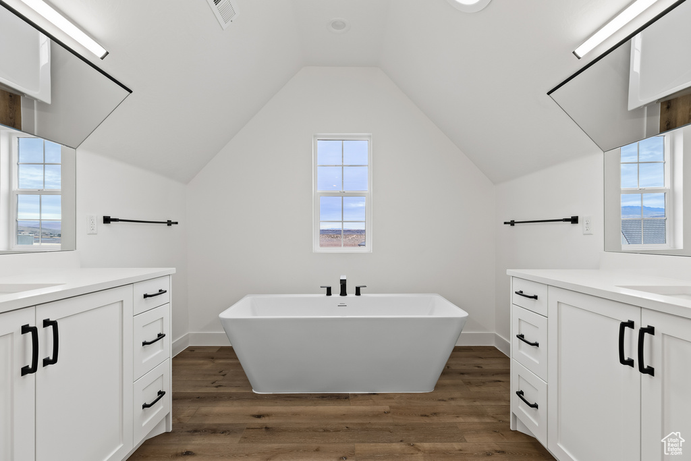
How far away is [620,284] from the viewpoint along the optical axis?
1382 mm

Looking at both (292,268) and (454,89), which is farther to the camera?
(292,268)

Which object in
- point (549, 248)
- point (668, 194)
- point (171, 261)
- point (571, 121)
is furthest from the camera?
point (171, 261)

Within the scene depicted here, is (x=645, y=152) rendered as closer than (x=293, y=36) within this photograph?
Yes

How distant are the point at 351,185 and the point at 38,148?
7.69 ft

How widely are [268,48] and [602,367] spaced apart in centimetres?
285

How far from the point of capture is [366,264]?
10.7 ft

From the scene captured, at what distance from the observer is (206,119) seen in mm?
2697

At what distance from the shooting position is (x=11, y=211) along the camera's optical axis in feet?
5.07

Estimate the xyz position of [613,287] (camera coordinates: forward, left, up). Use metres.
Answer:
(1.26, -1.01, -0.22)

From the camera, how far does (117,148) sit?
2.18m

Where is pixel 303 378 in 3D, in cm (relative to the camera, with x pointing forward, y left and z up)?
(229, 28, -102)

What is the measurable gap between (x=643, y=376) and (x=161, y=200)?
3.16m

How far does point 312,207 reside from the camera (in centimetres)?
327

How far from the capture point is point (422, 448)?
68.0 inches

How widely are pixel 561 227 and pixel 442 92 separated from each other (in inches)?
54.6

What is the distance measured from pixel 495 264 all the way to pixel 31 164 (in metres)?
3.50

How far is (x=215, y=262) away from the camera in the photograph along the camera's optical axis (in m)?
3.27

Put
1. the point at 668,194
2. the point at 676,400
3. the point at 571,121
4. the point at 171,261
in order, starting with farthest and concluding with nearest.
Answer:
the point at 171,261
the point at 571,121
the point at 668,194
the point at 676,400

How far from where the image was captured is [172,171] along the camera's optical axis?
9.49 ft

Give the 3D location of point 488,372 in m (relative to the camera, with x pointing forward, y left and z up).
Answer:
(2.65, -1.14, -1.13)

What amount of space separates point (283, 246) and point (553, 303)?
7.71 ft

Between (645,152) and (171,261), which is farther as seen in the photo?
(171,261)
